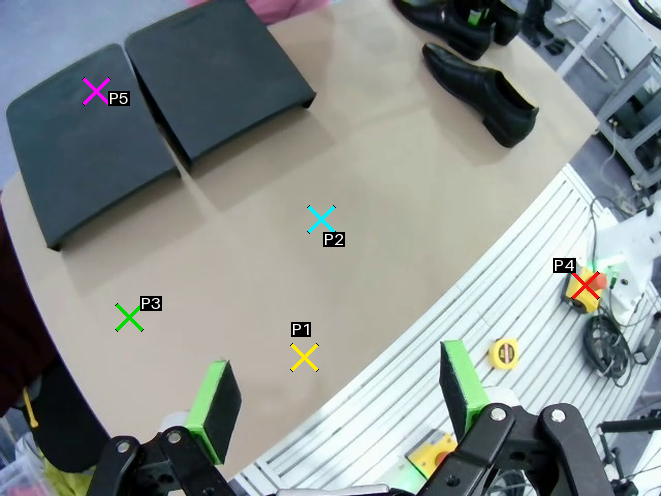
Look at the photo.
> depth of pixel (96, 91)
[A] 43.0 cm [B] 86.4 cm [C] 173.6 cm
[A] 43.0 cm
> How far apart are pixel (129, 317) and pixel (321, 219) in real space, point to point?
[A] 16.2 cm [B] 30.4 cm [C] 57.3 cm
[B] 30.4 cm
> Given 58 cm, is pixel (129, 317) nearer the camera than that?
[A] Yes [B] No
[A] Yes
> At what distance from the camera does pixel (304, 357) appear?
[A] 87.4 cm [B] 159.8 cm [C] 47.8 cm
[C] 47.8 cm
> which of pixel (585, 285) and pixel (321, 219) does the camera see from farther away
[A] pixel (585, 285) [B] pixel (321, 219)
[A] pixel (585, 285)
